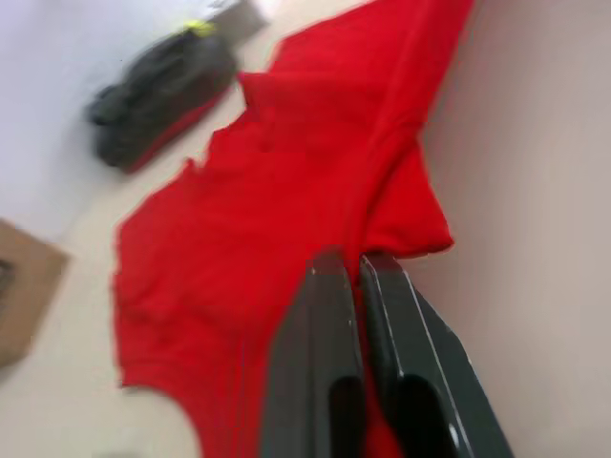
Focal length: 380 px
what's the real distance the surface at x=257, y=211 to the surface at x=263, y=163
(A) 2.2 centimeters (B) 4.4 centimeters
B
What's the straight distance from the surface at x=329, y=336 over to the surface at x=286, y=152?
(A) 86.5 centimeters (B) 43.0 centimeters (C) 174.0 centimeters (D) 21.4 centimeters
D
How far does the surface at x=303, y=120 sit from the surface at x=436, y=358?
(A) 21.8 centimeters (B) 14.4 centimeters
A
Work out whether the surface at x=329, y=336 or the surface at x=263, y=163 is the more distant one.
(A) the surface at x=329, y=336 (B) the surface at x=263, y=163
B
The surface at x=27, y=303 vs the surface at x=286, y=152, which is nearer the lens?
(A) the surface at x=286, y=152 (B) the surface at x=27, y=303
A
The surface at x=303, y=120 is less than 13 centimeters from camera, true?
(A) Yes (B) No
B
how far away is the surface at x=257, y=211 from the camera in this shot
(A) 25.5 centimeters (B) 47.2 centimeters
A
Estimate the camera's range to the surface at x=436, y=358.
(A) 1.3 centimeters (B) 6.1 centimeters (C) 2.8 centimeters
B
